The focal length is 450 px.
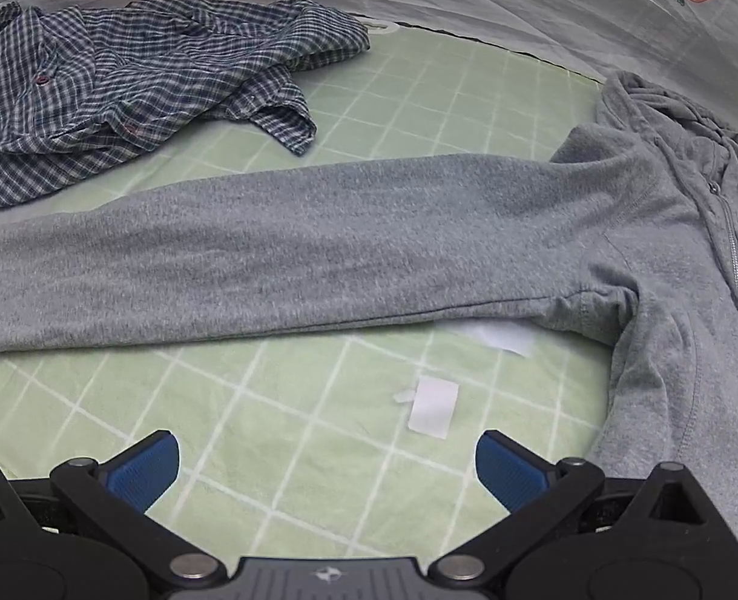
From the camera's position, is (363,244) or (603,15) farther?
(603,15)

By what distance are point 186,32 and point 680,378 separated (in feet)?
1.761

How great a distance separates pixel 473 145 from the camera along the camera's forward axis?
1.092 ft

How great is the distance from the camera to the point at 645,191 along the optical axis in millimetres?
303

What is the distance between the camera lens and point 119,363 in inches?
8.08

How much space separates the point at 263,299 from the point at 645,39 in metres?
0.555

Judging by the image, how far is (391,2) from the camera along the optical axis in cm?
47.2

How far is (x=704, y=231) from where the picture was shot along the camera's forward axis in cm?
28.9

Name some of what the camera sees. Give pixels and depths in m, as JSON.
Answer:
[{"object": "plaid shirt", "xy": [110, 93], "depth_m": 0.302}]

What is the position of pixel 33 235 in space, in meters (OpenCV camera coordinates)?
(-0.215, -0.046, 0.233)

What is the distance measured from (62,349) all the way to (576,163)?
36.4 centimetres

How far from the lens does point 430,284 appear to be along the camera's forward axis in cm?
23.0

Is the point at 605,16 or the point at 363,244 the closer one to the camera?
the point at 363,244

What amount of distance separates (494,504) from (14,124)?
1.458 feet

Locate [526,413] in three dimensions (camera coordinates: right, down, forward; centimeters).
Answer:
(7.9, 5.5, 21.0)

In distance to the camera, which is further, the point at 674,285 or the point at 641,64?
the point at 641,64

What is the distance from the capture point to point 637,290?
0.230m

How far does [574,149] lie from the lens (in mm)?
313
